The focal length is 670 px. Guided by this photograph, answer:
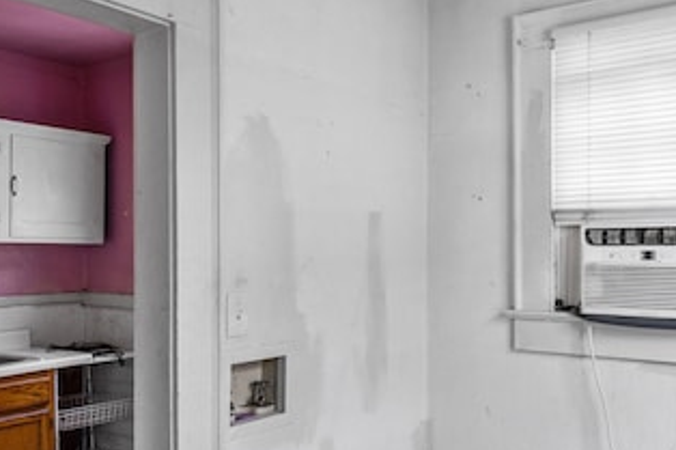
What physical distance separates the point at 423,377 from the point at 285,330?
0.78m

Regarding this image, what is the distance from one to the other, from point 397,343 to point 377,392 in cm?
20

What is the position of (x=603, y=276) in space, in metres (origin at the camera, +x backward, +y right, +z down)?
(-2.10, 0.88, 0.17)

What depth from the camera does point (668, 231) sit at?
1972mm

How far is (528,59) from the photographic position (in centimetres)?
241

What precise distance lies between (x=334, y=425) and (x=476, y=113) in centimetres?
126

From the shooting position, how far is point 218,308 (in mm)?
1892

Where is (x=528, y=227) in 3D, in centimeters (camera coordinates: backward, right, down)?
(-238, 70, 1)

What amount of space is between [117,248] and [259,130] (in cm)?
245

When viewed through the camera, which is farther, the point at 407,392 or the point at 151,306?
the point at 407,392

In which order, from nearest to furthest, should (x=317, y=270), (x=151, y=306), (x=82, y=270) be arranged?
(x=151, y=306), (x=317, y=270), (x=82, y=270)

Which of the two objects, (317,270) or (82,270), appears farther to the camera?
(82,270)

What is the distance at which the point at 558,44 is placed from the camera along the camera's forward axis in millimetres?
2339

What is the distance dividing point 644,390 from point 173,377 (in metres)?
1.47

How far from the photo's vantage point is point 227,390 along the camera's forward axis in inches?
74.5

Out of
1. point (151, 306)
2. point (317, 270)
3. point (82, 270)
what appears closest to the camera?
point (151, 306)

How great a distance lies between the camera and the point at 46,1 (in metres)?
1.68

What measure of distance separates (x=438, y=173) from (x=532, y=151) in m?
0.40

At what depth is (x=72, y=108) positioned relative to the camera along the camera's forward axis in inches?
173

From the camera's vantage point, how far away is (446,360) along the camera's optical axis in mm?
2587

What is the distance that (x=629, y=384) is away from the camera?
2.11 m

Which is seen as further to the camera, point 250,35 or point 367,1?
point 367,1

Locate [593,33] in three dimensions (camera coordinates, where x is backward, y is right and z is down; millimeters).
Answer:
(-2251, 882, -659)
